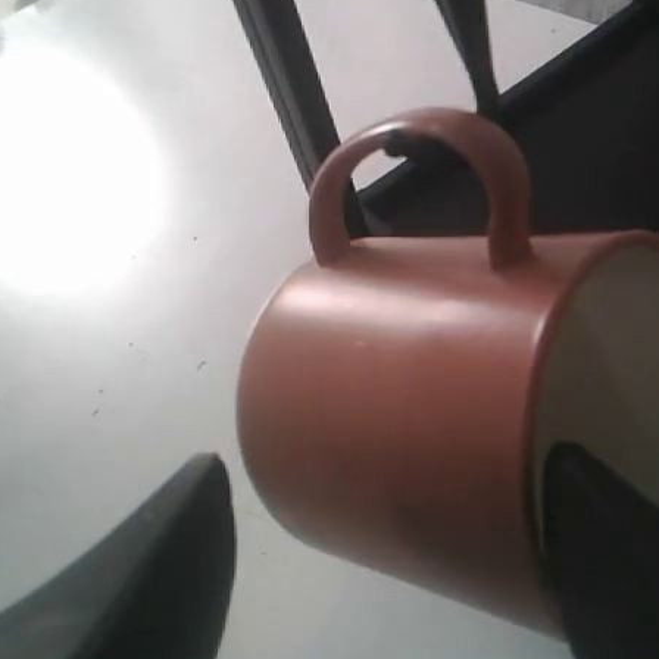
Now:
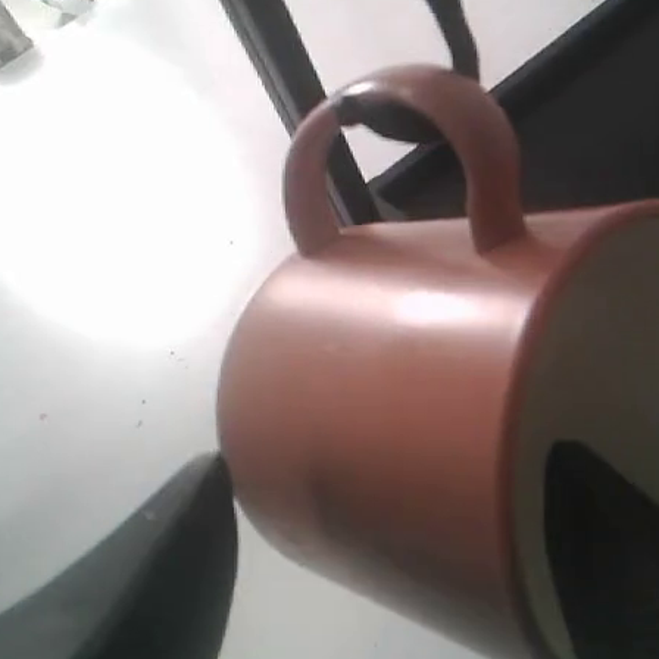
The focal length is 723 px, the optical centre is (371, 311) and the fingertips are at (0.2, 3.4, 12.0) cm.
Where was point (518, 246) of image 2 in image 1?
[527, 265]
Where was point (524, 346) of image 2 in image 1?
[541, 353]
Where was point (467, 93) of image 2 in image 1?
[492, 134]
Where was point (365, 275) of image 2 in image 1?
[388, 285]
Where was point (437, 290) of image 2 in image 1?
[461, 302]
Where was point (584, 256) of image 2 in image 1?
[587, 276]
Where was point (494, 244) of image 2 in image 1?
[506, 263]
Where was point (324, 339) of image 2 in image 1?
[351, 340]
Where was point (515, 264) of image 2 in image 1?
[526, 280]
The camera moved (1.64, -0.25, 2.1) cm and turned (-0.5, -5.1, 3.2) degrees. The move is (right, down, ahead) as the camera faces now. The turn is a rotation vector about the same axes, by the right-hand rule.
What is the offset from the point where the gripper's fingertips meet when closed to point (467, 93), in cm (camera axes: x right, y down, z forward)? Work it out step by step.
In image 1: (492, 134)
Lens distortion: small
Corrected for the turn = (492, 134) rotated by (0.5, 5.1, -3.2) degrees = (549, 115)
Parallax in x = 549 - 467 = 82 px
Pixels from centre = 549 - 371 = 178 px
Depth = (focal length * move right - pixels from centre * move ahead) / parallax = (723 * 1.64 - 178 * 2.1) / 82 = (1185.72 - 373.8) / 82 = 811.92 / 82 = 9.9 cm
Right of the camera = (x - centre x) * depth / focal length = (467 - 371) * 9.9 / 723 = 1.3 cm
Down from the camera = (y - centre y) * depth / focal length = (93 - 311) * 9.9 / 723 = -3.0 cm
From the fingertips = (right, down, depth) - fingertips = (1.3, -3.0, 9.9) - (0.2, 3.4, 12.0) = (1.1, -6.4, -2.1) cm
Between the fingers? no
